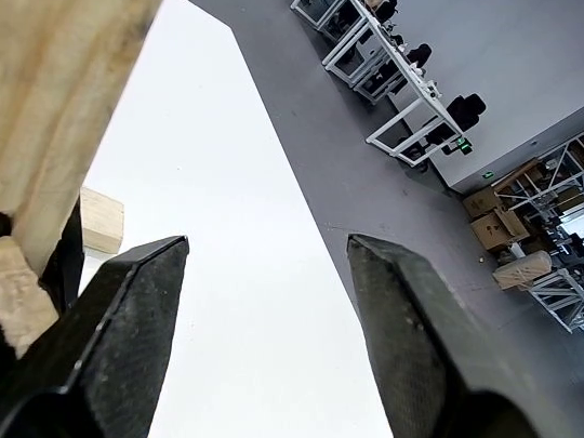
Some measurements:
Please tell me the depth of the spot at x=122, y=224 as seen from the camera. Reply in plain English. The z-distance from the camera to the spot at x=122, y=224 is 214 millimeters.
What's the depth of the spot at x=40, y=296 in this frame? Reply in plain English. The z-distance from the camera to the spot at x=40, y=296 is 62 millimeters.
From this vantage point, how far off is the spot at x=263, y=407? Reply in plain English. The z-distance from the camera to the spot at x=263, y=407 is 242 millimeters.
For this image, determine the depth of the spot at x=397, y=426. Reply in plain English. The estimated depth of the spot at x=397, y=426 from the camera is 72 millimeters.
What distance is there between the spot at x=263, y=407 and the spot at x=131, y=278? Reply in plain English. A straight line from the spot at x=263, y=407 to the spot at x=131, y=278 would be 217 millimeters long.
